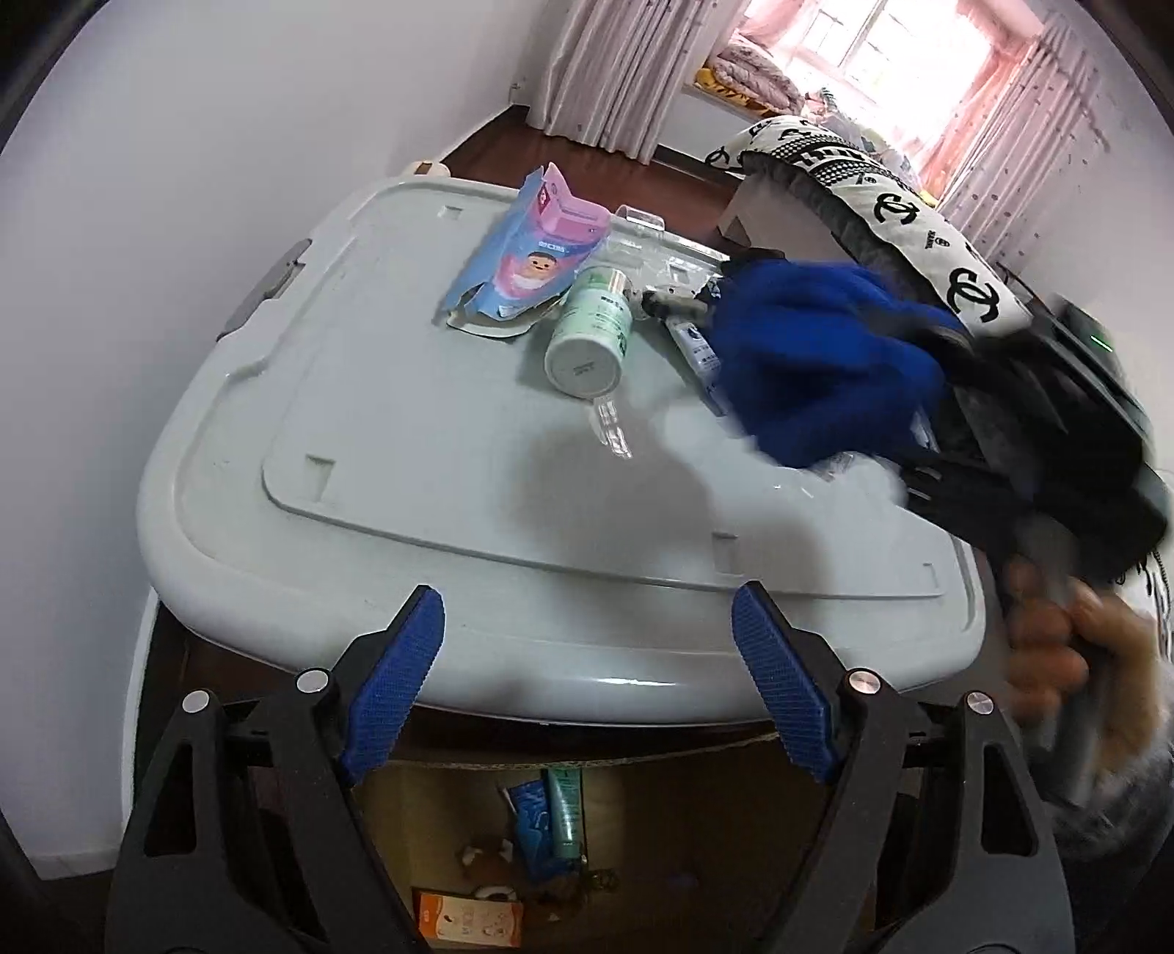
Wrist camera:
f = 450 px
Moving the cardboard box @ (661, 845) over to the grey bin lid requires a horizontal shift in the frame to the left.
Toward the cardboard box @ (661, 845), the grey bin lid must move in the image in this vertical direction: down.
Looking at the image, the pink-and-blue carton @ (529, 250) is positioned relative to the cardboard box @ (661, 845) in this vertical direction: up.
